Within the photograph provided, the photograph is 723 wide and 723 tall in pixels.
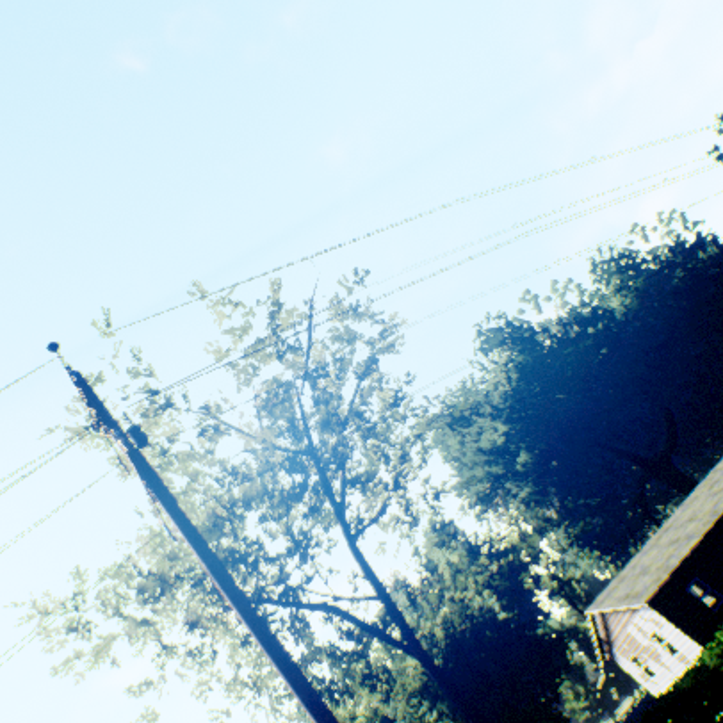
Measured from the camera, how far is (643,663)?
117 feet

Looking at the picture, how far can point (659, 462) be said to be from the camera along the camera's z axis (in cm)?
6574

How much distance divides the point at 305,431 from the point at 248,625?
54.2 ft

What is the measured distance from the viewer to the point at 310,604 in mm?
23399

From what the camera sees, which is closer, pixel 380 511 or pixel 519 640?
pixel 380 511

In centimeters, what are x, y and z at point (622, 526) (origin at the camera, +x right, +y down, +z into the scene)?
(3037, 1969, 6940)

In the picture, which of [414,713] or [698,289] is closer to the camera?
[414,713]

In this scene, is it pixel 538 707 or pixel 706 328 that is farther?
pixel 706 328

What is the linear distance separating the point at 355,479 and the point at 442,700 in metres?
37.4

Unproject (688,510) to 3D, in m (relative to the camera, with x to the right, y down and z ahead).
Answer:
(20.41, 9.55, 37.61)

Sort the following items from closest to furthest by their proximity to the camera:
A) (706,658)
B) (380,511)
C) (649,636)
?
(706,658)
(380,511)
(649,636)

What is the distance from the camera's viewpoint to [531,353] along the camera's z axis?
6334 cm

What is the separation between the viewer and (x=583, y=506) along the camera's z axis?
66.3 meters

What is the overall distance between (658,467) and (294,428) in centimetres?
5641

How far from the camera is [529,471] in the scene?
58.0m

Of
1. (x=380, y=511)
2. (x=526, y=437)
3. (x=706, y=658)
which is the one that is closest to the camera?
(x=706, y=658)

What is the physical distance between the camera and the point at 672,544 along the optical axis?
3447cm

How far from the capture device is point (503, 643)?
2144 inches

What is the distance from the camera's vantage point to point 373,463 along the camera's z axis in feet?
88.6

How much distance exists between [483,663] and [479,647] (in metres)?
1.51

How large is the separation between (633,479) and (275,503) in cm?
5861

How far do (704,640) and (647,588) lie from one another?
322 centimetres

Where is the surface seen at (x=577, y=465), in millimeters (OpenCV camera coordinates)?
(21769, 10872, 59910)
